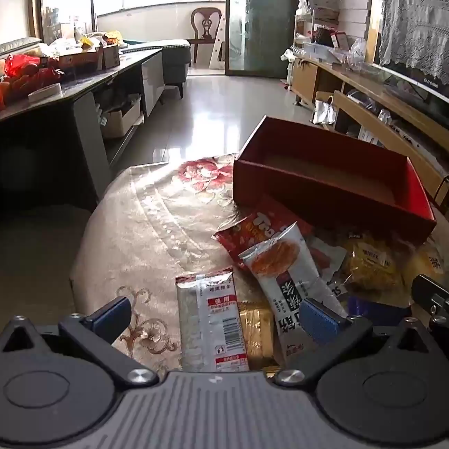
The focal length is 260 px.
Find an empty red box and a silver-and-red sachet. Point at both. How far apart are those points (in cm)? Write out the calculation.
Empty red box: pixel (323, 186), depth ≈ 27.6 cm
Silver-and-red sachet: pixel (209, 317), depth ≈ 23.4 cm
Gap in the image plane ≈ 18.8 cm
Depth gap = 27.6 − 23.4 = 4.2 cm
Total distance = √(gap in the image plane² + depth gap²) = √(18.8² + 4.2²) = 19.3 cm
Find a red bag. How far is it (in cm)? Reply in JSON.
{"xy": [247, 231], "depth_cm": 29.5}
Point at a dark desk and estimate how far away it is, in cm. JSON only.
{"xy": [51, 100], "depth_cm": 41.3}
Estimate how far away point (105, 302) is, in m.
0.256
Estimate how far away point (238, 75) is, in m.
2.318
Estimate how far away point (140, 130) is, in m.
1.228
